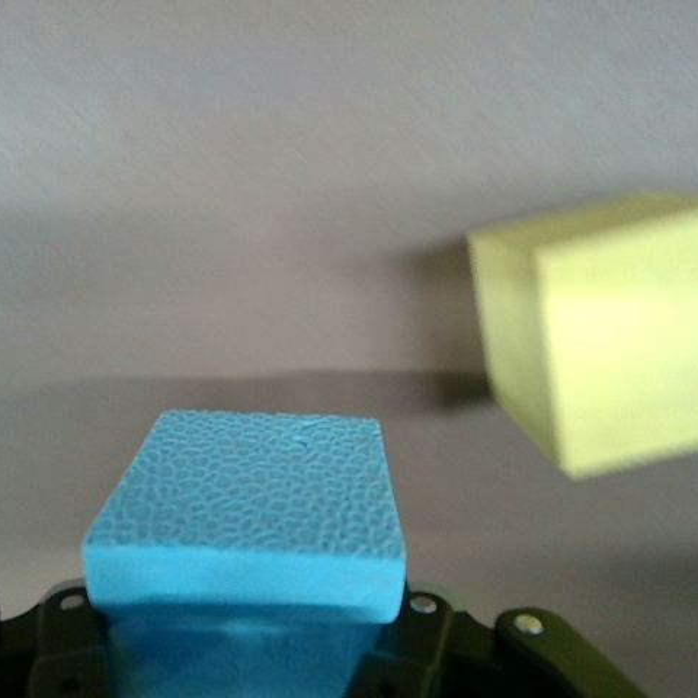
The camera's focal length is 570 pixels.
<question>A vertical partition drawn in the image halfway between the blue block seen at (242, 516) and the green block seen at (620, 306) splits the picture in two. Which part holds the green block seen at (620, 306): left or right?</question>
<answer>right</answer>
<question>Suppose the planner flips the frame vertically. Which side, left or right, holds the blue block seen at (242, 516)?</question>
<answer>left</answer>
